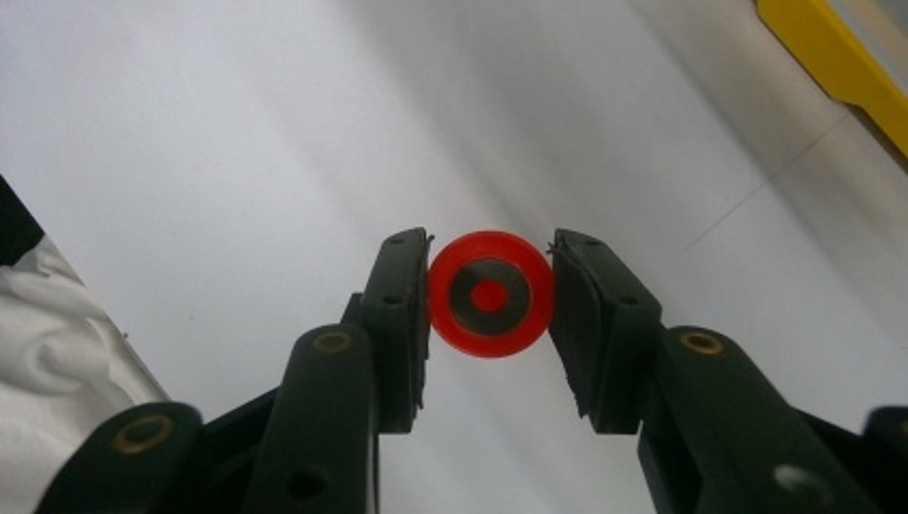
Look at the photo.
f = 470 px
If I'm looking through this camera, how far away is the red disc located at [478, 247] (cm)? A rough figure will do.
9 cm
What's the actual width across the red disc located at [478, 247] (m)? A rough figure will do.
0.02 m
